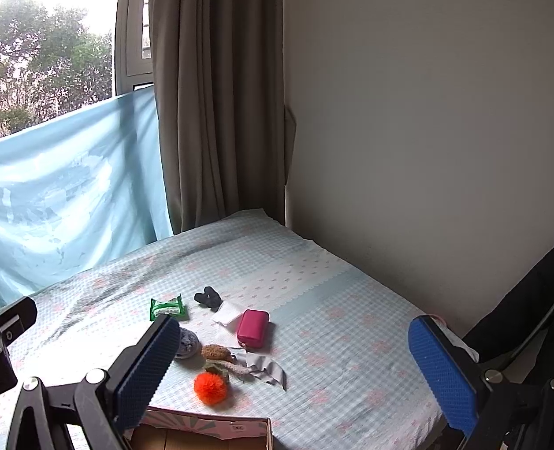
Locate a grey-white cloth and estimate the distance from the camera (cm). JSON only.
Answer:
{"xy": [265, 370], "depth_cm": 55.3}

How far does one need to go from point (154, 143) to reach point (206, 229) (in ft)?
1.498

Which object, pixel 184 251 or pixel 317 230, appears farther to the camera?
pixel 317 230

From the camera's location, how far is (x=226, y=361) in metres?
0.551

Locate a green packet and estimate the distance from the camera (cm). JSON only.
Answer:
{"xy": [167, 308], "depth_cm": 68.1}

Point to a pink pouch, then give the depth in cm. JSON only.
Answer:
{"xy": [253, 328], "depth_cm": 62.0}

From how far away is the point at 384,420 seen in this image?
414 millimetres

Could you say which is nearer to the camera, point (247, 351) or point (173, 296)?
point (247, 351)

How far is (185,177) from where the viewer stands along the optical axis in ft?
3.309

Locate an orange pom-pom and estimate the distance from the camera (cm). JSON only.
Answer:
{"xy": [210, 387], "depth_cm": 47.0}

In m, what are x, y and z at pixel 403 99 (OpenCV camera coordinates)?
(0.366, -0.377, 0.672)

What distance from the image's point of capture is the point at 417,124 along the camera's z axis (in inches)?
26.19

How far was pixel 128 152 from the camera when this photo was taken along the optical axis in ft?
3.279

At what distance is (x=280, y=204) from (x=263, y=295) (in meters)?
0.613

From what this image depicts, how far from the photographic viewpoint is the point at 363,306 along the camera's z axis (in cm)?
72.3

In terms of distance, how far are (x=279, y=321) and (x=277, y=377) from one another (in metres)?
0.177

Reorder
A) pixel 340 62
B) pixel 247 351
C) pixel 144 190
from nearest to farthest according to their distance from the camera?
pixel 247 351 → pixel 340 62 → pixel 144 190

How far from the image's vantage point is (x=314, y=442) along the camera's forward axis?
0.390 metres

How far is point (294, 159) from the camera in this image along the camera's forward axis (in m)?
1.183

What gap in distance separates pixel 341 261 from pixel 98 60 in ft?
4.178

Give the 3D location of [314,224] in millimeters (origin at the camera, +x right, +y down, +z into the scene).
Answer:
(168, -4, 1191)
